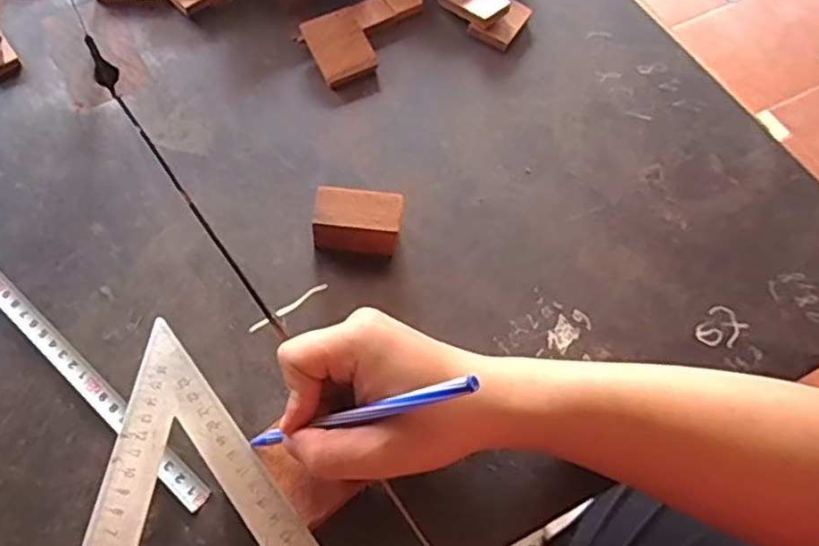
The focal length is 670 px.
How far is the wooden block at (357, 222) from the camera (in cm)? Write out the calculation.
Opposite edges: (311, 220), (402, 220)
Real size ~ 5.9 cm
Apparent size = 402 - 311 = 91 px
Depth = focal length * real size / apparent size = 670 * 5.9 / 91 = 43.4 cm
